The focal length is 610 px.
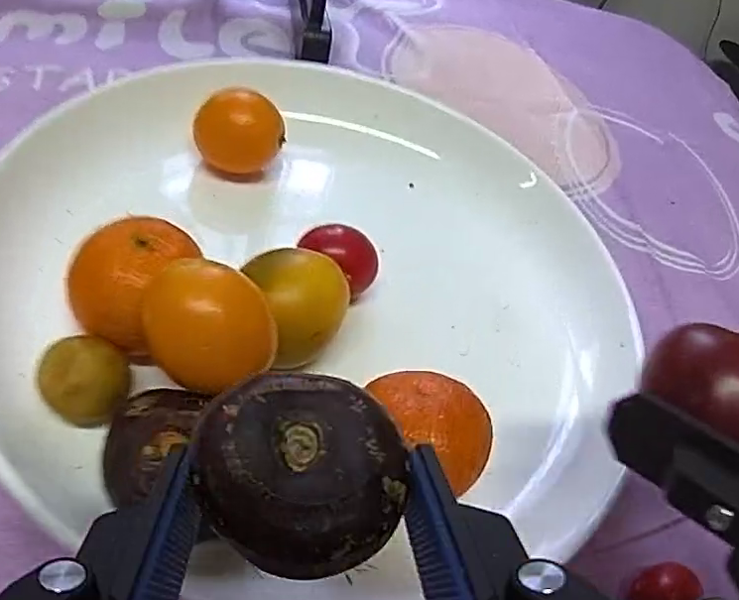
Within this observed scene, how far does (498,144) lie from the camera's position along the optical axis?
0.289 metres

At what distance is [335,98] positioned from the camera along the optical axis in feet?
0.952

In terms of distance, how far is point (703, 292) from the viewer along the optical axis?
0.311m

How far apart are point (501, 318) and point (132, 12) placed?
0.290 metres

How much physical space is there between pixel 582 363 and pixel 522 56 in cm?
26.3

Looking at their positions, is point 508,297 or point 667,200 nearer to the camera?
point 508,297

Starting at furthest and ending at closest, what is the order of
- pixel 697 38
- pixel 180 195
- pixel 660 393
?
1. pixel 697 38
2. pixel 180 195
3. pixel 660 393

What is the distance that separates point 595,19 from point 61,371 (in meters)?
0.558

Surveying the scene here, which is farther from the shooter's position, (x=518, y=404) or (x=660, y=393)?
(x=518, y=404)

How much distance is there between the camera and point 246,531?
10.0cm

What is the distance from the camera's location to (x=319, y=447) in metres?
0.110

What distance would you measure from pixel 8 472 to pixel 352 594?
0.094m

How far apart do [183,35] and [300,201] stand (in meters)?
0.153

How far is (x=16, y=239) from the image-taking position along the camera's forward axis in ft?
0.639

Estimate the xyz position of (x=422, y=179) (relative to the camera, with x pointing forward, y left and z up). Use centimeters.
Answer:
(29.5, -2.6, 5.9)

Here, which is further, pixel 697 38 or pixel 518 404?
pixel 697 38

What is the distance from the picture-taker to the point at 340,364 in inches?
8.53

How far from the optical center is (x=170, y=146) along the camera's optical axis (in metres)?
0.256

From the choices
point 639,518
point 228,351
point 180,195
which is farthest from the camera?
point 180,195

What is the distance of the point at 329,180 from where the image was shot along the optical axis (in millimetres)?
279

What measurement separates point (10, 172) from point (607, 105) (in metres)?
0.385

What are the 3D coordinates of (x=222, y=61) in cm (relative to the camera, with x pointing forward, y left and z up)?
(27.2, 6.9, 11.5)

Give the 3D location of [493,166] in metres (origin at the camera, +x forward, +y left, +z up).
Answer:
(0.290, -0.061, 0.065)
